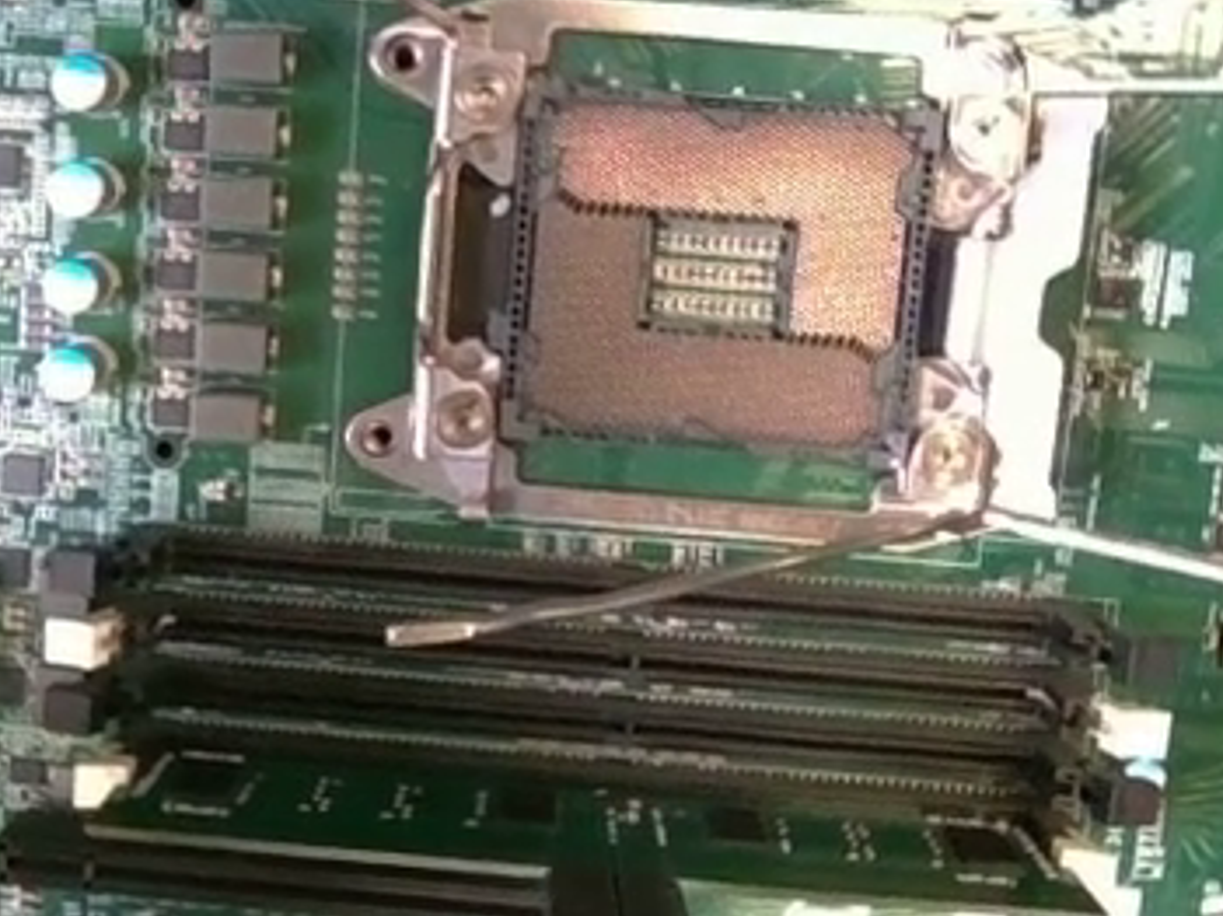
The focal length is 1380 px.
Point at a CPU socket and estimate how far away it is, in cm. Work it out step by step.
Pixel: (718, 312)
Edge pixels: (425, 251), (1042, 292)
Size in the image = sqrt((1042 - 425)^2 + (292 - 251)^2) = 618 px
Real size: about 8.6 cm
Distance = focal length * real size / size in the image = 1380 * 8.6 / 618 = 19.2 cm
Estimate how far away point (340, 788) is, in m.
0.20
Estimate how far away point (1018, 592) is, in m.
0.20
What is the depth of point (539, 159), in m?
0.20
